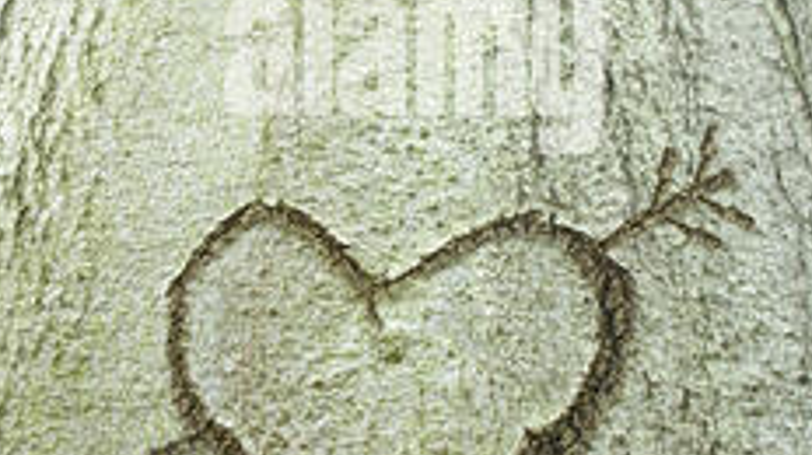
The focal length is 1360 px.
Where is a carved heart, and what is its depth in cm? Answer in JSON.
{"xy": [397, 372], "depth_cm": 57.5}
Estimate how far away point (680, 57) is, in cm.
67.7
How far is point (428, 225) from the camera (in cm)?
60.7
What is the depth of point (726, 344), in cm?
59.4
